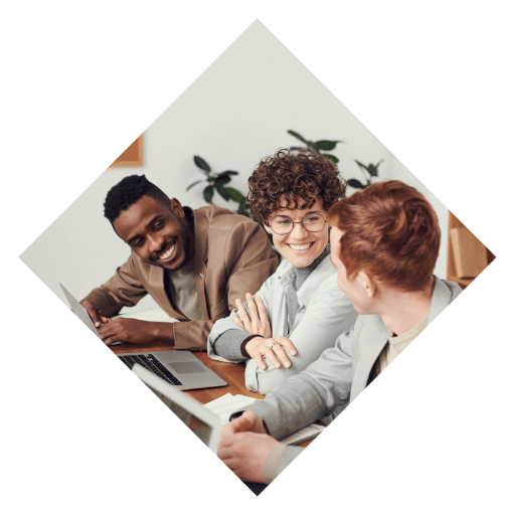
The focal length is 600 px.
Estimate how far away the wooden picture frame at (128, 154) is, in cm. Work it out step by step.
Edges: (110, 166), (142, 134)
Real size ≈ 20.2 cm
Apparent size = sqrt((142 - 110)^2 + (166 - 134)^2) = 45 px
Depth = focal length * real size / apparent size = 600 * 20.2 / 45 = 269.3 cm
